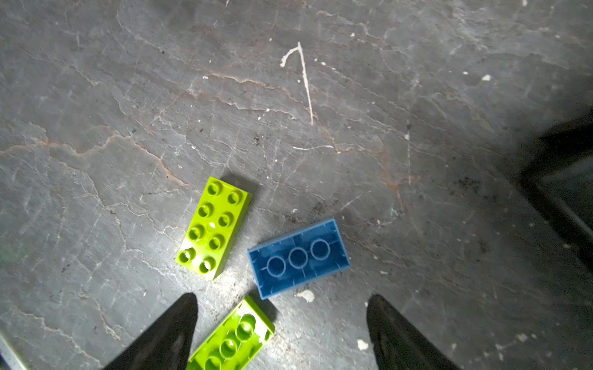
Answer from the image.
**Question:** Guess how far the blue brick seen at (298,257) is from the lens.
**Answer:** 145 millimetres

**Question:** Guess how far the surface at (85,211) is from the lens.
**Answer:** 178 millimetres

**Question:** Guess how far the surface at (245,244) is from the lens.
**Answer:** 166 millimetres

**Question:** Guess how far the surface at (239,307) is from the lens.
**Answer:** 152 millimetres

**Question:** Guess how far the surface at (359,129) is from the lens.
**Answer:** 169 millimetres

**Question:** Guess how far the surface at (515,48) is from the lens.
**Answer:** 167 millimetres

